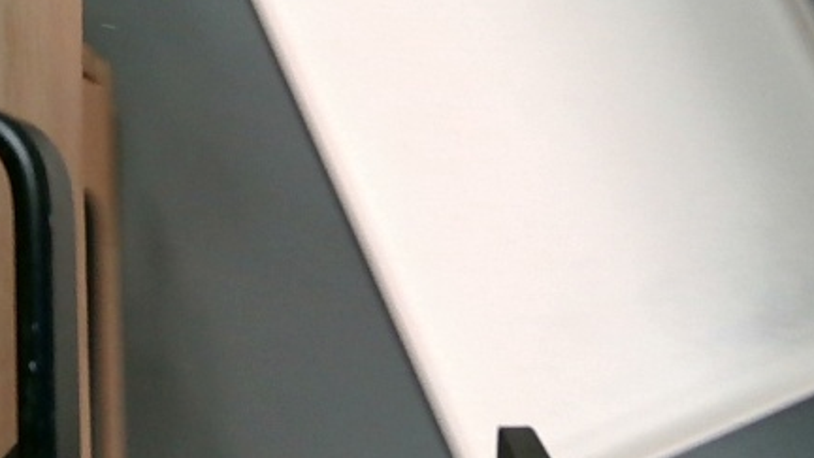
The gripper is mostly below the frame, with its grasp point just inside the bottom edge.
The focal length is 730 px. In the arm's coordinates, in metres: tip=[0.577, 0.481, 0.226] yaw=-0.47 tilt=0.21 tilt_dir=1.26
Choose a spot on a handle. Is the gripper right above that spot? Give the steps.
Handle: pixel (34, 306)
Where the gripper would land: (322, 325)
Gap right in the image ≈ -0.037 m
Gap up in the image ≈ 0.032 m
Image right, in the arm's axes = (cos(yaw), sin(yaw)) = (cos(-0.47), sin(-0.47)) = (0.892, -0.453)
Image up, in the arm's axes = (-sin(yaw), cos(yaw)) = (0.453, 0.892)
Move = gap right × image right + gap up × image up = -0.037 × (0.892, -0.453) + 0.032 × (0.453, 0.892) = (-0.019, 0.045) m
Goal = tip + move = (0.577, 0.481) + (-0.019, 0.045) = (0.558, 0.526) m
Length of the move = √((-0.019)² + 0.045²) = 0.049 m
Lined up (within 0.02 m)? 0.049 ≥ 0.02, so no
